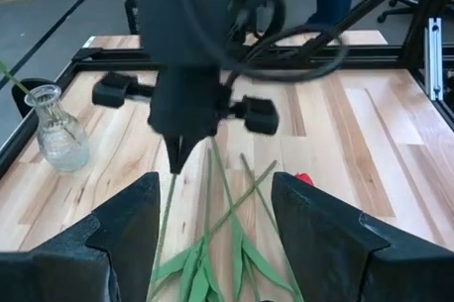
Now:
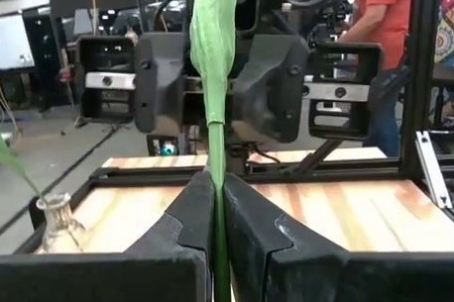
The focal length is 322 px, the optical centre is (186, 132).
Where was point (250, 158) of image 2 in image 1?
[246, 42]
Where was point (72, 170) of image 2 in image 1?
[46, 40]
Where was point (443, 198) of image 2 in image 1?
[436, 90]
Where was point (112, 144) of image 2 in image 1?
[86, 10]
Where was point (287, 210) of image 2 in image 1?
[283, 99]
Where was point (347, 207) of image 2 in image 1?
[342, 96]
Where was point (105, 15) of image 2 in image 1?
out of view
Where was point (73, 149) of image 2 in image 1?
[43, 15]
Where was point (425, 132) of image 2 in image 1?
[439, 19]
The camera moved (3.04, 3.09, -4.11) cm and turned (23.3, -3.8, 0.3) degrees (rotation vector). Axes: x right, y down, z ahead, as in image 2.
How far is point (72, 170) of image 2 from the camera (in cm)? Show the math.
Match in image 1: (46, 40)
Lens distortion: small
With the camera's turn undone = (46, 40) rotated by (-23.3, 3.8, -0.3) degrees = (74, 175)
Shift in y = 175 − 170 = 5 px, too small to triangulate
Estimated depth ≈ 319.0 cm
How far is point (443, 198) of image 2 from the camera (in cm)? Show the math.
Match in image 1: (436, 90)
Lens distortion: small
With the camera's turn undone = (436, 90) rotated by (-23.3, 3.8, -0.3) degrees = (481, 223)
Shift in x = 481 − 443 = 38 px
Pixels from centre = 481 − 186 = 295 px
Depth = (focal length × move right − pixels from centre × move ahead) / shift = (322 × 3.04 − 295 × (-4.11)) / 38 = (978.88 − (-1212.45)) / 38 = 2191.33 / 38 = 57.7 cm
